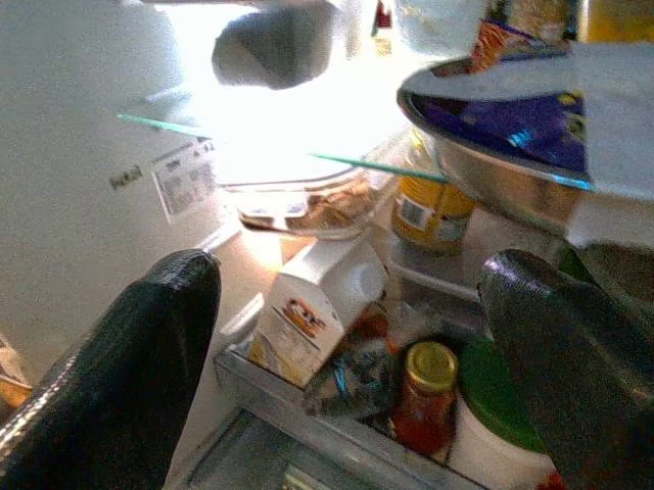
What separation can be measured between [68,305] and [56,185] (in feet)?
0.288

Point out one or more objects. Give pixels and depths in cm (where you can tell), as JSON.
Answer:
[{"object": "glass shelf", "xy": [291, 120]}, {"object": "tilted milk carton", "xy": [308, 307], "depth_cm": 31.1}, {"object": "green-lidded tub", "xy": [501, 419], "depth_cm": 27.8}, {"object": "gold lid", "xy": [431, 364], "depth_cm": 29.9}]

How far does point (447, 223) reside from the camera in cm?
32.0

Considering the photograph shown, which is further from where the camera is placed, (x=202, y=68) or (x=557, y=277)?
(x=202, y=68)

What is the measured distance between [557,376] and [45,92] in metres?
0.299

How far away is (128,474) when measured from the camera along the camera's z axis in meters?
0.060

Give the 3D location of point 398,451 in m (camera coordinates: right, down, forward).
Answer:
(0.060, 0.178, 0.348)

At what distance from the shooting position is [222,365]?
434 mm

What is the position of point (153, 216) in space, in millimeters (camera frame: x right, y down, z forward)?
(-137, -19, 328)

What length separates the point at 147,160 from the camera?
1.022ft

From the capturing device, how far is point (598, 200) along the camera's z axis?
11.3cm

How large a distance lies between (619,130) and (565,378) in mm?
90

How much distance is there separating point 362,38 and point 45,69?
218 millimetres

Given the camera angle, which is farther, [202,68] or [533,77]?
[202,68]

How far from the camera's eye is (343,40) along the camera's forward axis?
0.970 ft

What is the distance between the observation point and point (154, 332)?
0.065m

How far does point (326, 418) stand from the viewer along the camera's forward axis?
36.3 cm

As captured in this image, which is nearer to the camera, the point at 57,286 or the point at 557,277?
the point at 557,277
